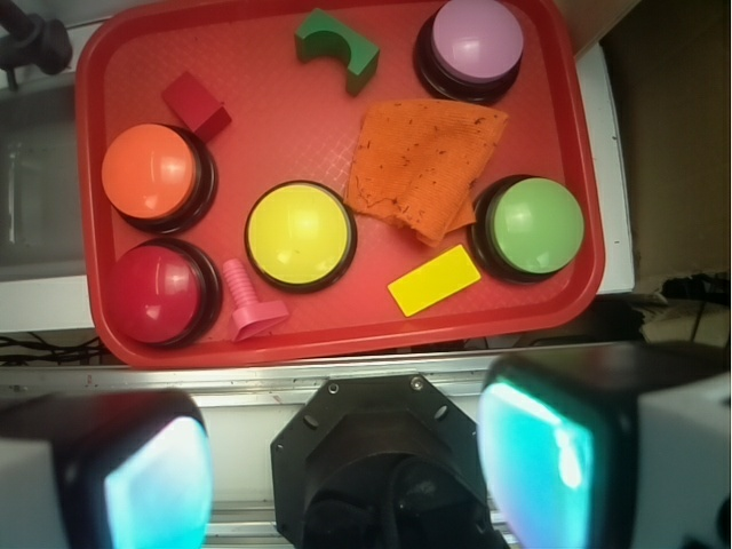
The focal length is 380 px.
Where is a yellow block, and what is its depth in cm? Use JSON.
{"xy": [435, 279], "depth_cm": 28.9}
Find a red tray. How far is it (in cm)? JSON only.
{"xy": [332, 339], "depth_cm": 29.0}
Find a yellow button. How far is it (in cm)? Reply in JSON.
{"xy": [299, 236], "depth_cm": 27.1}
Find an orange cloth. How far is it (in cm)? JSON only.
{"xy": [426, 166], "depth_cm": 27.2}
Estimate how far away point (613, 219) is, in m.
0.314
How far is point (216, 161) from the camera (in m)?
0.304
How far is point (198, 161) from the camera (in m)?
0.280
